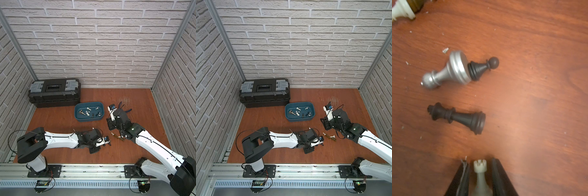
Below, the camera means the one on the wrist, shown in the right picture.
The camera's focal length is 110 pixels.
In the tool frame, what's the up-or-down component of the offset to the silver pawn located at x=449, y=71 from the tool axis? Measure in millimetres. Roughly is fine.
68 millimetres up
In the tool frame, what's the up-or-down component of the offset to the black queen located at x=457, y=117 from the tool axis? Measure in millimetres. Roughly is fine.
35 millimetres up
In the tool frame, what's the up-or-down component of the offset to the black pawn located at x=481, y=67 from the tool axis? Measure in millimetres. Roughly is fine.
70 millimetres up
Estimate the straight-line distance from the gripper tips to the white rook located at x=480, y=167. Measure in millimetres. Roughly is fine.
Around 5 millimetres
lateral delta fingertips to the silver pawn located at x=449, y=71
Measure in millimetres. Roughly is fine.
25 millimetres to the left
